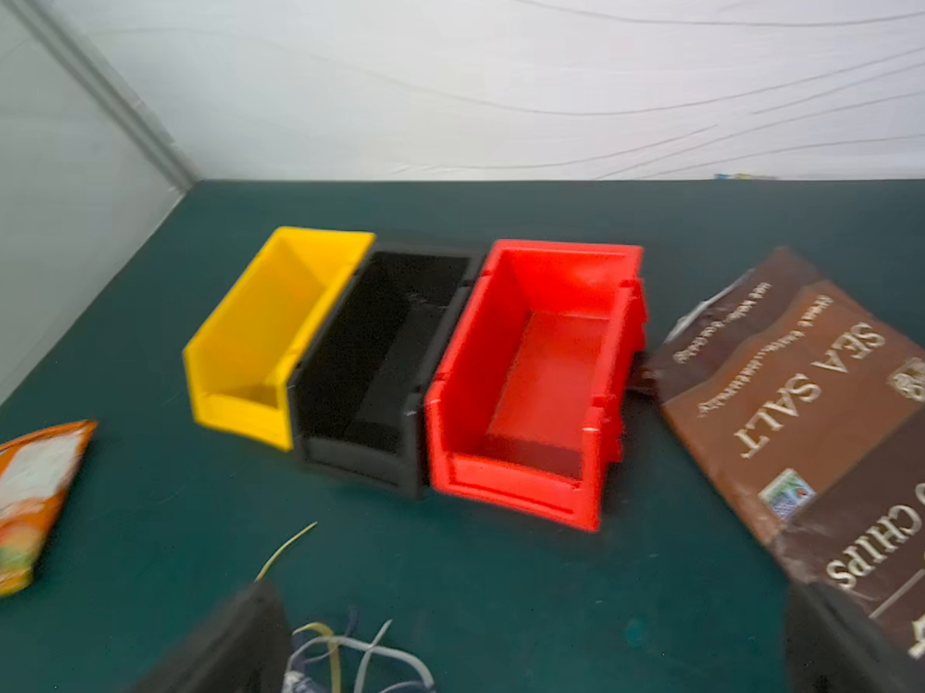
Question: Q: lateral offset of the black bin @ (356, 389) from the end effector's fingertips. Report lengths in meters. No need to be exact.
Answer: Something like 0.16 meters left.

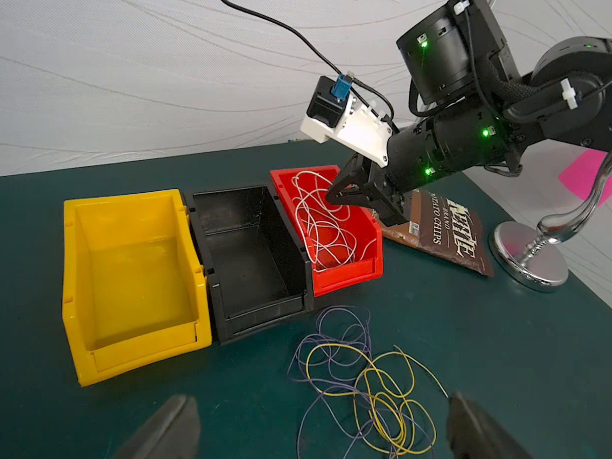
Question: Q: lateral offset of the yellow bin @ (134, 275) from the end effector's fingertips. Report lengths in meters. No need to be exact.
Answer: Something like 0.23 meters left.

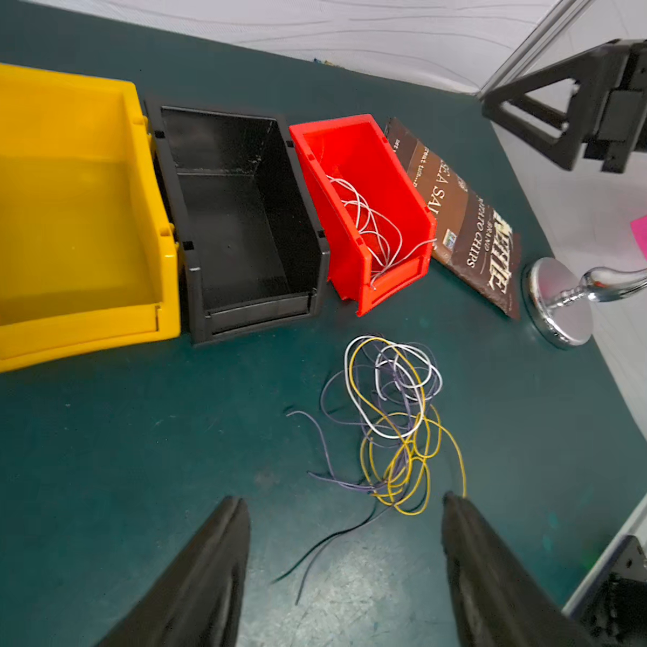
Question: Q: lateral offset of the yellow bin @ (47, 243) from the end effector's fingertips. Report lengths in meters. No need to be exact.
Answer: Something like 0.23 meters left.

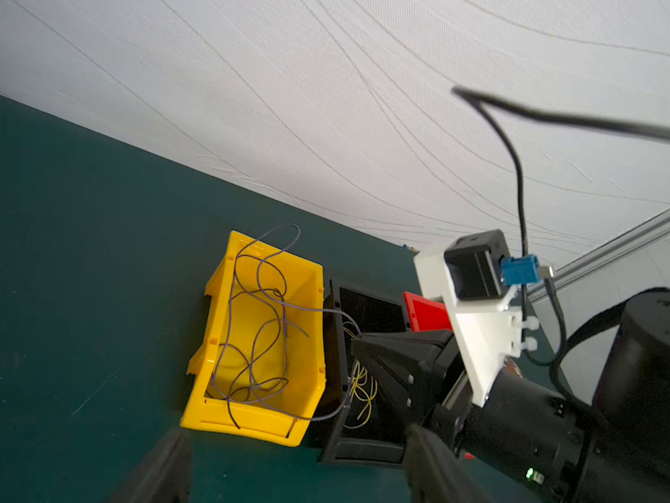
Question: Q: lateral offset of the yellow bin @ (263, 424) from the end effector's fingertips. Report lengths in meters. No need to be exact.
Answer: Something like 0.03 meters left.

